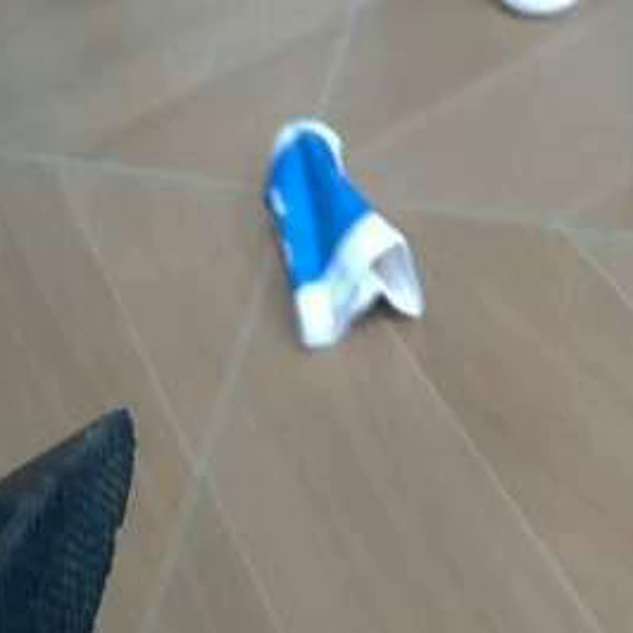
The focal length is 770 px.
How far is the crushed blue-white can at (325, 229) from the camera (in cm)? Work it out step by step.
Actual size ~ 6.6 cm
Edges: (277, 244), (380, 214)
Size in pixels = sqrt((380 - 277)**2 + (244 - 214)**2) = 107 px
Distance from the camera = focal length * actual size / size in pixels = 770 * 6.6 / 107 = 47.5 cm
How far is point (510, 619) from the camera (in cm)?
40.9
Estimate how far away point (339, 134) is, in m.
0.611
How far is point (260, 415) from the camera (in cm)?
48.4
